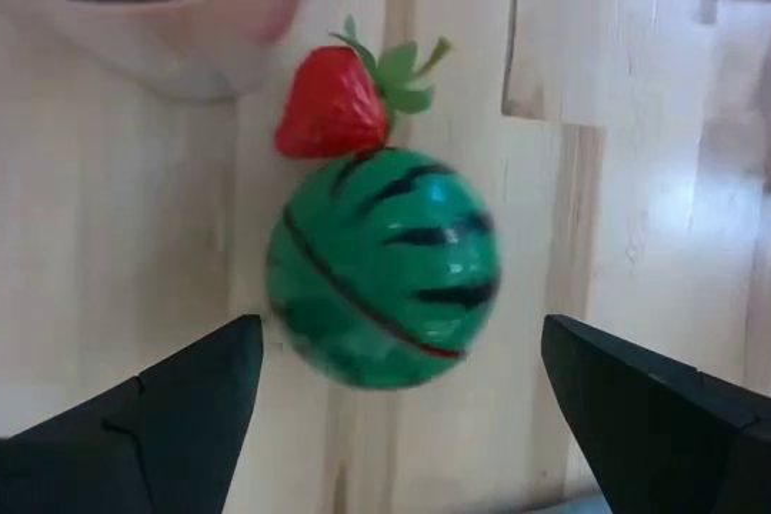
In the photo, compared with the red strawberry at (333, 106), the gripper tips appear lower.
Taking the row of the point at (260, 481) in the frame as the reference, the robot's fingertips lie above it.
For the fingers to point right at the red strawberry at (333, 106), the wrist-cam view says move up.
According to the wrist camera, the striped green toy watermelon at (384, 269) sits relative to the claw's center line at 1.7 cm up.
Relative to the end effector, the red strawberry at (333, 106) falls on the left.
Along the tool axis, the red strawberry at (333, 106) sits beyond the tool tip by 3.4 cm.
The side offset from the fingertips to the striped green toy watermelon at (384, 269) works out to 0.8 cm left.
